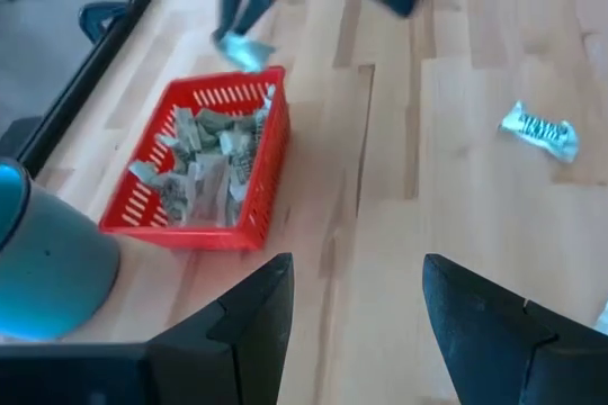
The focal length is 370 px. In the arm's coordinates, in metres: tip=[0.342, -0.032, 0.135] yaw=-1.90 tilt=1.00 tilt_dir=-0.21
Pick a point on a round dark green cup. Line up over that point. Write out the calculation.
Round dark green cup: at (19, 259)
Going straight down, the gripper lands at: (386, 368)
Offset right in the image ≈ -0.212 m
Offset up in the image ≈ 0.055 m
Image right, in the arm's axes = (cos(yaw), sin(yaw)) = (cos(-1.90), sin(-1.90)) = (-0.323, -0.946)
Image up, in the arm's axes = (-sin(yaw), cos(yaw)) = (0.946, -0.323)
Move = offset right × image right + offset up × image up = -0.212 × (-0.323, -0.946) + 0.055 × (0.946, -0.323) = (0.121, 0.183) m
Goal = tip + move = (0.342, -0.032) + (0.121, 0.183) = (0.463, 0.151) m
Length of the move = √(0.121² + 0.183²) = 0.219 m
Lined up already (within 0.02 m)? 0.219 ≥ 0.02, so no
